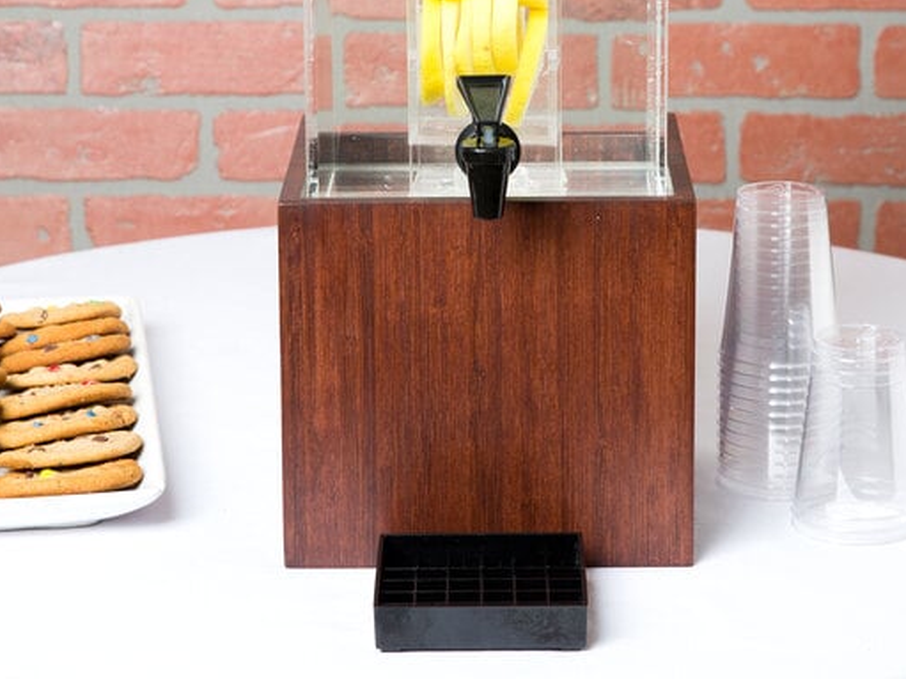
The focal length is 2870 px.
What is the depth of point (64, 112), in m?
2.713
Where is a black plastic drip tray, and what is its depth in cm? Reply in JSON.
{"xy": [481, 593], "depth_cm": 147.1}
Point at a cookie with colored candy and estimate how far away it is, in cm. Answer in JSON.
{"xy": [64, 481], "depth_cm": 158.4}
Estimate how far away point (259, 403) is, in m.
1.777
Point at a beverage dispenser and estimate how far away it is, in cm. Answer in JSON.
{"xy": [484, 114], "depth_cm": 150.9}
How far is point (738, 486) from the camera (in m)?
1.633
